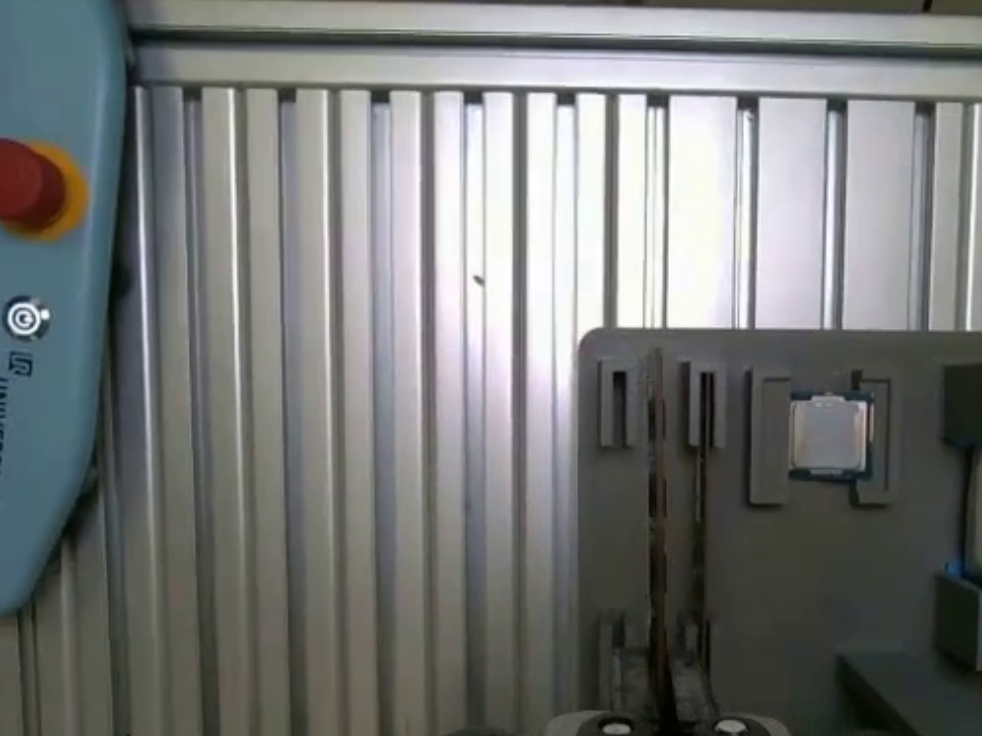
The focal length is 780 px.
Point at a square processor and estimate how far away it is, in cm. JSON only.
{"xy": [831, 425], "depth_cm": 32.9}
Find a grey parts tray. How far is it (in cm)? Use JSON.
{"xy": [823, 569], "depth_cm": 34.2}
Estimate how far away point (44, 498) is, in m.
0.308
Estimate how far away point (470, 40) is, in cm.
32.9
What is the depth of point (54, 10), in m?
0.293
